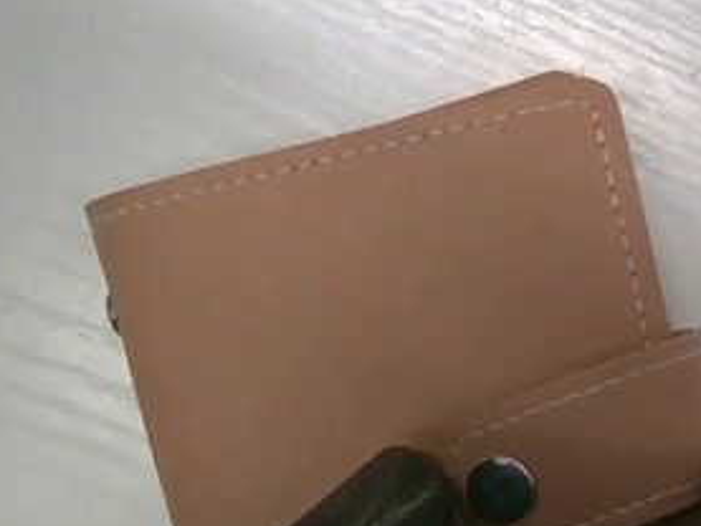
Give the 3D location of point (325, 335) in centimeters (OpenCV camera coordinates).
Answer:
(-0.3, 1.0, 15.7)

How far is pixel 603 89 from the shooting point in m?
0.15

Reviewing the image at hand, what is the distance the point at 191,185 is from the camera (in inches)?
6.41

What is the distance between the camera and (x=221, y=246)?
0.16 m

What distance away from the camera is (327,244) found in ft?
0.52

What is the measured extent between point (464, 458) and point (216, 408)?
38 millimetres

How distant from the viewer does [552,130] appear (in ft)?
0.48

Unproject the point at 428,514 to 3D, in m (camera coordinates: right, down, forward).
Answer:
(0.009, 0.029, 0.127)

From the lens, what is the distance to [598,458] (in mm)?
138

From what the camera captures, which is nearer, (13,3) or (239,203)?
(239,203)

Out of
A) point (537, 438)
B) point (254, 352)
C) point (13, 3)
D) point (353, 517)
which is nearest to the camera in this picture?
point (353, 517)

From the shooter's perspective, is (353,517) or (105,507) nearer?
(353,517)

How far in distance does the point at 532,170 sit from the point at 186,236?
5.0 cm

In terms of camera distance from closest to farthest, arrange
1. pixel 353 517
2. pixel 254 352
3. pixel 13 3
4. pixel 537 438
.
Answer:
pixel 353 517 < pixel 537 438 < pixel 254 352 < pixel 13 3

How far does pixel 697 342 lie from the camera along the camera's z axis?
0.451 ft

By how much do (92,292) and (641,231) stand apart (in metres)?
0.09

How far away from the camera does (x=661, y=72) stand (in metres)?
0.16

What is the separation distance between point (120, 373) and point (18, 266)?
0.02 m

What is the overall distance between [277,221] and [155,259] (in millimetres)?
18

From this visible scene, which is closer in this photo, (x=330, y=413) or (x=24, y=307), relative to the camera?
(x=330, y=413)

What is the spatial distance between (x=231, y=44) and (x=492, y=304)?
0.06m

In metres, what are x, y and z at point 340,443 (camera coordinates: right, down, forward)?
(-0.001, 0.026, 0.157)

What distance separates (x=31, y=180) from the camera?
0.18 meters
